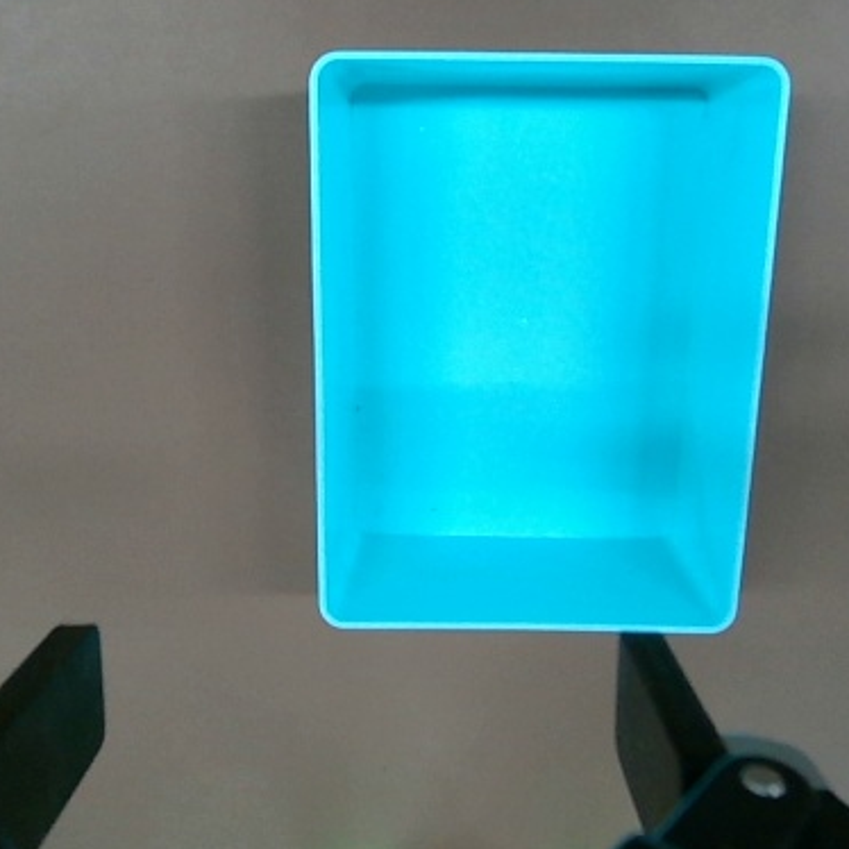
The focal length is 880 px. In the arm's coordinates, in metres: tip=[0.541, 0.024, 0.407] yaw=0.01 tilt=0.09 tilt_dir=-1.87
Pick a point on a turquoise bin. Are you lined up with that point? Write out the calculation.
Turquoise bin: at (543, 225)
Where the gripper would land: (418, 302)
Error right in the image ≈ 0.076 m
Error up in the image ≈ 0.046 m
Image right, in the arm's axes = (cos(yaw), sin(yaw)) = (cos(0.01), sin(0.01)) = (1.000, 0.010)
Image up, in the arm's axes = (-sin(yaw), cos(yaw)) = (-0.010, 1.000)
Move = error right × image right + error up × image up = 0.076 × (1.000, 0.010) + 0.046 × (-0.010, 1.000) = (0.076, 0.047) m
Goal = tip + move = (0.541, 0.024) + (0.076, 0.047) = (0.617, 0.071) m
Length of the move = √(0.076² + 0.047²) = 0.089 m
Lined up (within 0.02 m)? 0.089 ≥ 0.02, so no
